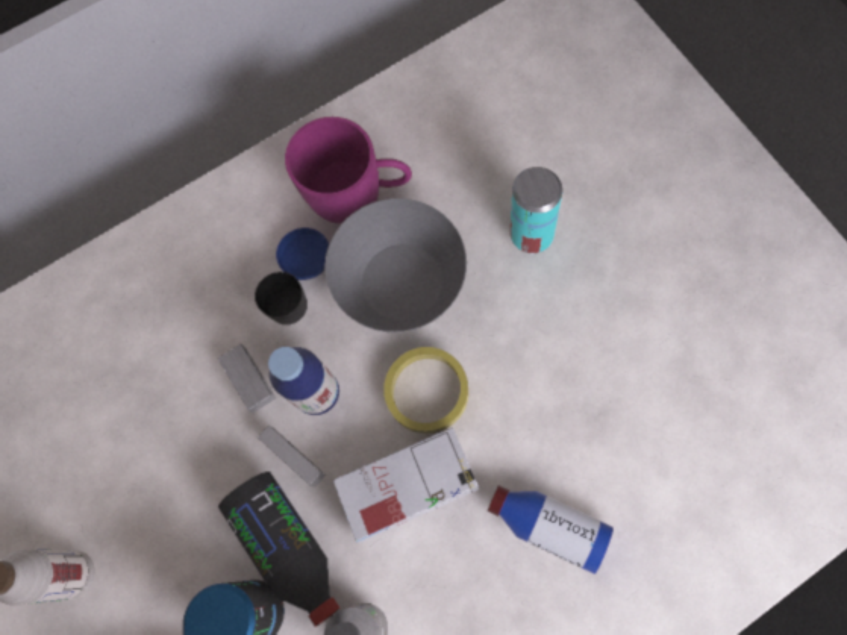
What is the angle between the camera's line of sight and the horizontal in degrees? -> 74 degrees
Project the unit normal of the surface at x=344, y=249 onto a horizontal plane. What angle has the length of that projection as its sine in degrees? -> 66 degrees
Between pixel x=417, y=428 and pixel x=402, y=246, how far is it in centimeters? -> 22.0 centimeters
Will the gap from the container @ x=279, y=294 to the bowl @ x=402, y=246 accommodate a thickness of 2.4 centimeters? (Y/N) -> Y
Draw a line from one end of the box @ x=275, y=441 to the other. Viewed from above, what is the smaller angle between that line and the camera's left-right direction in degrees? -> 41 degrees
